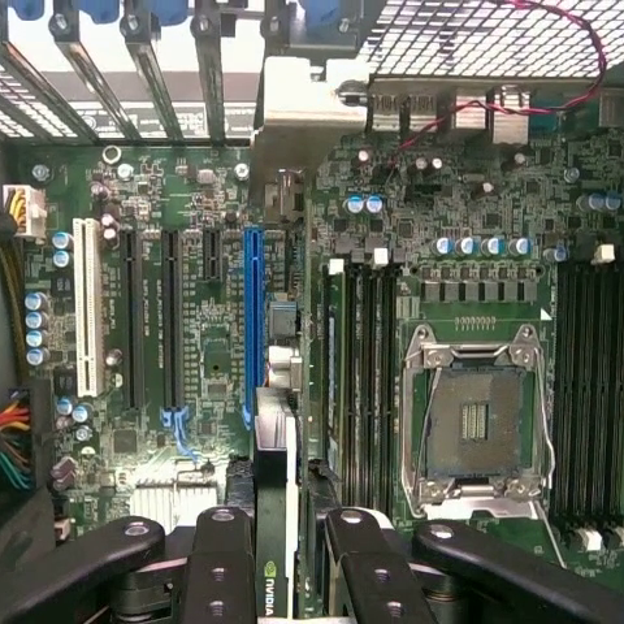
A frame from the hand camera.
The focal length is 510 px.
<question>Any idea how wide the CPU socket seen at (476, 447) is (centimetres)? A rough figure will do.</question>
<answer>~8 cm.</answer>
